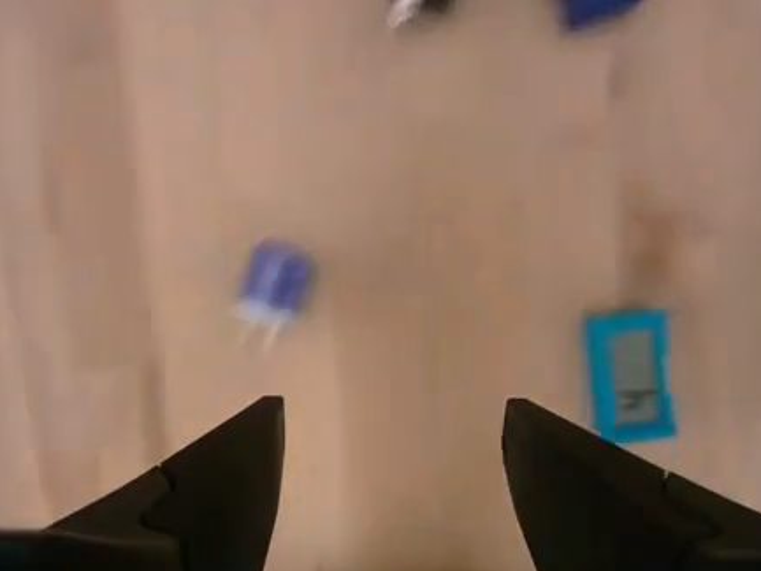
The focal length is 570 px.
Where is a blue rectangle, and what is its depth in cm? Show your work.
Position in the image: (608, 327)
Edges: (625, 313), (635, 441)
Span in pixels = √((635 − 625)² + (441 − 313)²) = 128 px
Actual span ≈ 6.5 cm
Depth = focal length × actual span ÷ span in pixels = 570 × 6.5 ÷ 128 = 28.9 cm
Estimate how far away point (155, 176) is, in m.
0.295
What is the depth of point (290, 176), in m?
0.289
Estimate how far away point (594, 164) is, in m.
0.275
